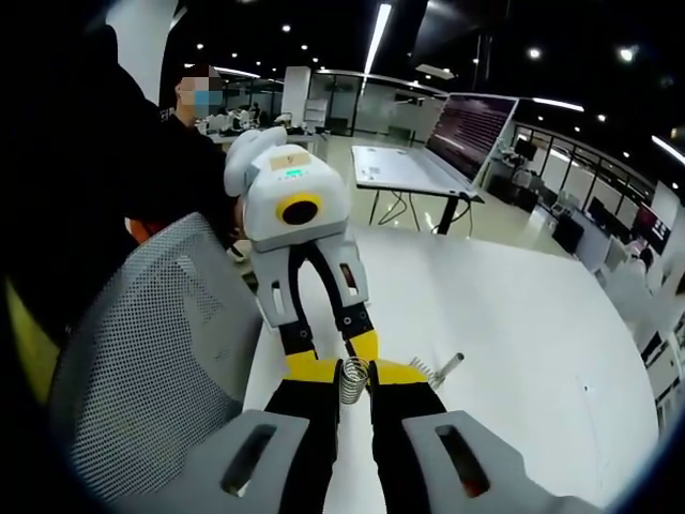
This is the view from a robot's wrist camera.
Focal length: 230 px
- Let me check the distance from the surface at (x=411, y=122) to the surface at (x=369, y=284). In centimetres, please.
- I'd say 611.8 centimetres.
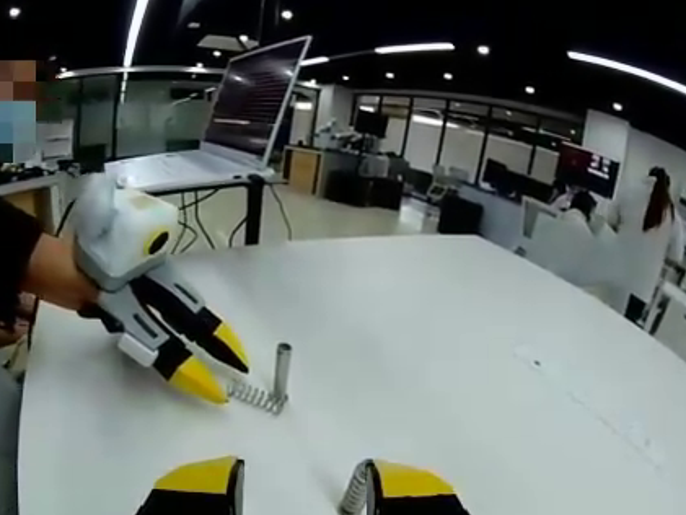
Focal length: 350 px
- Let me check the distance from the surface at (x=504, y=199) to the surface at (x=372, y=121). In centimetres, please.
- I'd say 221.5 centimetres.
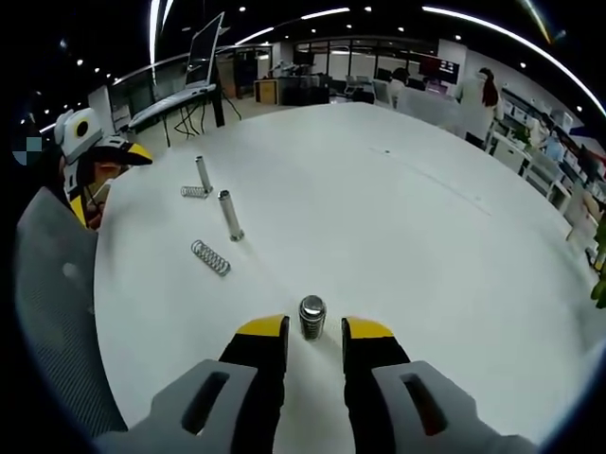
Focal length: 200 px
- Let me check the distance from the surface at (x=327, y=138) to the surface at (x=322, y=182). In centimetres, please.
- I'd say 20.3 centimetres.
